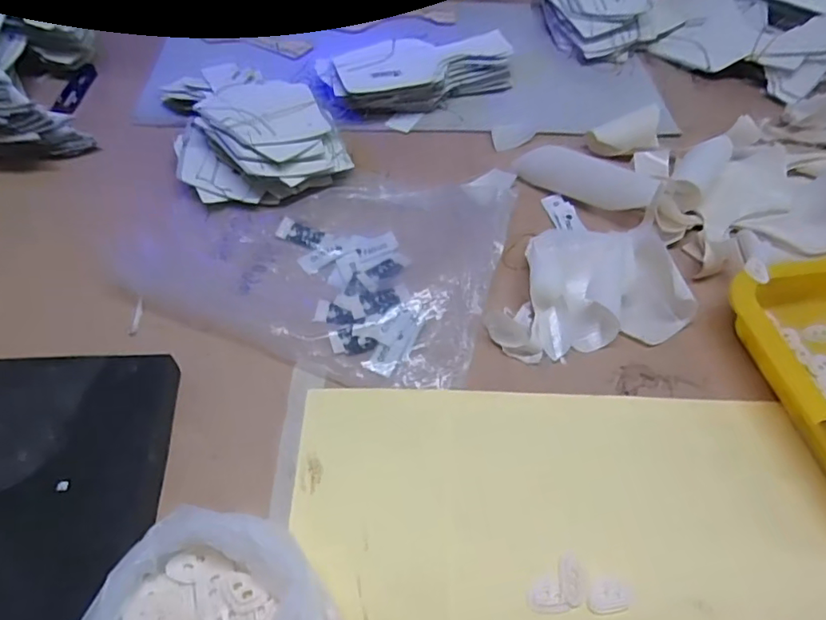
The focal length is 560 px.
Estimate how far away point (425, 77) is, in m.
0.592
